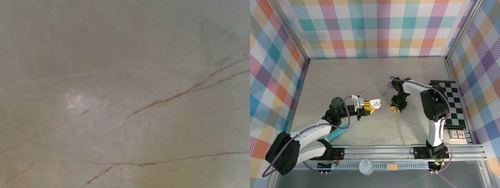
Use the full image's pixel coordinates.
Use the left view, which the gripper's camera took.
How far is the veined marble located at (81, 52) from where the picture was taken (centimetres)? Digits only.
5.3

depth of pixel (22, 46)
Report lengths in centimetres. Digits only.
5.1

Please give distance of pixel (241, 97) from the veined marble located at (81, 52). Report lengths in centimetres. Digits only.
3.2

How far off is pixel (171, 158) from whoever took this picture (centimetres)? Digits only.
7.1

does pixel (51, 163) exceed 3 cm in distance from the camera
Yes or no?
yes

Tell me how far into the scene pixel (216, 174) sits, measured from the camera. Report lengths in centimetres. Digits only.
7.5

